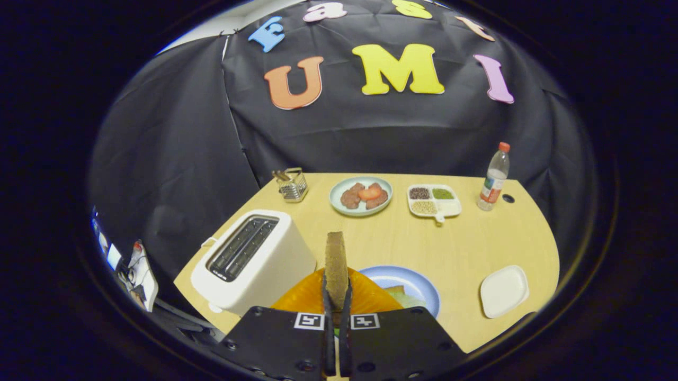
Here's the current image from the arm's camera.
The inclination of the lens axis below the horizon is 33°.
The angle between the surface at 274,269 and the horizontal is 87°.
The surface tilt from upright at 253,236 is 88°.
